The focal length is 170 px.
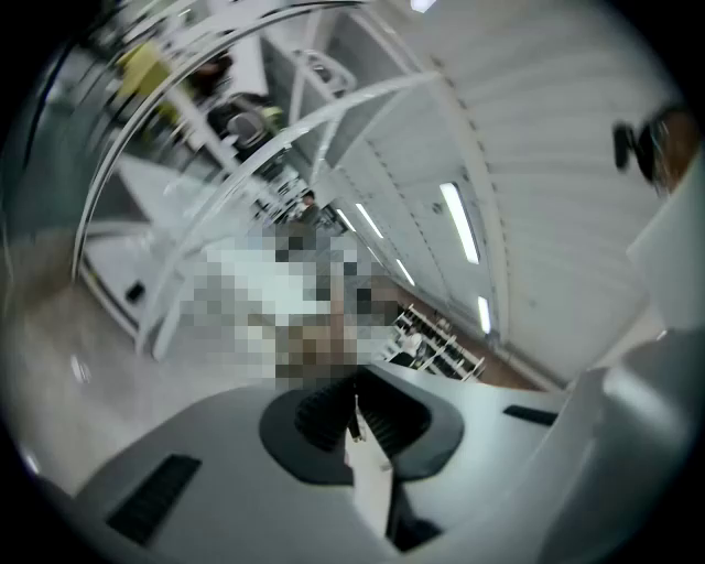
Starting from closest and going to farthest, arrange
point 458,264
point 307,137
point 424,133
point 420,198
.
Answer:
point 307,137
point 424,133
point 420,198
point 458,264

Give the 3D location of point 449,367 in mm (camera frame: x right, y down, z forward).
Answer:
(2379, 2112, 3505)

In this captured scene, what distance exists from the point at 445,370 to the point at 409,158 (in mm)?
4509

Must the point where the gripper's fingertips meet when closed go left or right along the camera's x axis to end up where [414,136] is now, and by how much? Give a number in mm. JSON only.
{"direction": "right", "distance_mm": 773}

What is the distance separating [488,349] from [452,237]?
3245 mm

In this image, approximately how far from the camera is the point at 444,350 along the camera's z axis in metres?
3.84

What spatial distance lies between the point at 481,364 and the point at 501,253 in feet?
10.18

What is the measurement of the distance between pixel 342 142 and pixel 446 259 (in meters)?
3.03

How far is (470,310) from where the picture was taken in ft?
12.67

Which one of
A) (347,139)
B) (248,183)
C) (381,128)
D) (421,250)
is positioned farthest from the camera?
(421,250)

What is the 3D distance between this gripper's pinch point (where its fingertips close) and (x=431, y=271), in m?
4.71

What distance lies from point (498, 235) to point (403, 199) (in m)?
1.90

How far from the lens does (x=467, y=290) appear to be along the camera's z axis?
3.40m

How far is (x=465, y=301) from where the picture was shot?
12.597 ft

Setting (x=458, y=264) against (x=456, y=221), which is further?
(x=458, y=264)

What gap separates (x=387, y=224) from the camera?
14.814 ft

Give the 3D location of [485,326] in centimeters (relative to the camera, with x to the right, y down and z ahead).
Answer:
(279.7, 95.2, 293.4)

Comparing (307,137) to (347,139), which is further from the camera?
(347,139)

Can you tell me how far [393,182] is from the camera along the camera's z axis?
9.299 feet

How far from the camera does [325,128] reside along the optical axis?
56.6cm

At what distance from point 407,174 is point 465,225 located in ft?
4.45

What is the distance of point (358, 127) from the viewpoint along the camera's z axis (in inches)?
38.01

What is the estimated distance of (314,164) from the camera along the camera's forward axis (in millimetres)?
1075

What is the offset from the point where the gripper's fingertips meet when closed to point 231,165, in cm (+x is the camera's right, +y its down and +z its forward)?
(-41.1, -43.9, 30.2)

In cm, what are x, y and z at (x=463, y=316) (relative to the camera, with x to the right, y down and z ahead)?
(299.5, 95.3, 401.9)

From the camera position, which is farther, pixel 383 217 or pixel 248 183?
pixel 383 217
